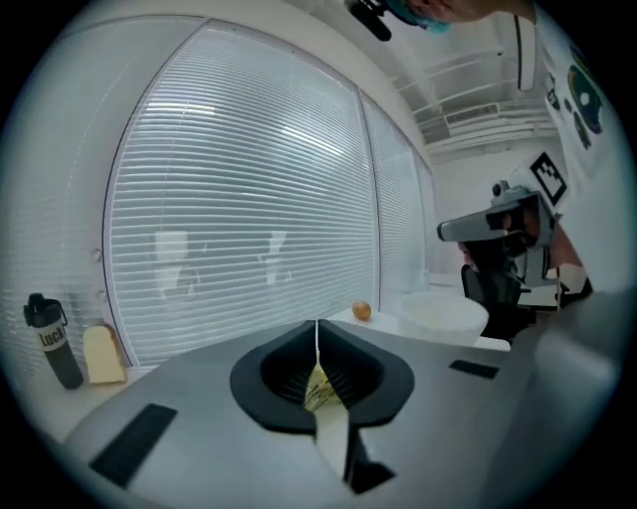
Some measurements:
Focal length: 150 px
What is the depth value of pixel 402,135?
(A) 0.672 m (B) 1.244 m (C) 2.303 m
(B) 1.244 m
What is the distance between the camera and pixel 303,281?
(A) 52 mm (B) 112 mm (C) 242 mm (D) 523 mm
(D) 523 mm
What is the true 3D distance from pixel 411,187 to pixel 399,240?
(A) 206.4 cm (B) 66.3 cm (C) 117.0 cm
(B) 66.3 cm
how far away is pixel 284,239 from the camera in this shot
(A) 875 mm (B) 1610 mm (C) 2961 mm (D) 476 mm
(D) 476 mm
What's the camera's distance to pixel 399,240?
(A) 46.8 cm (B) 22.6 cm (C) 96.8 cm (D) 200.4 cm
(C) 96.8 cm
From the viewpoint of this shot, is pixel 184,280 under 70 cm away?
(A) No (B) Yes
(B) Yes
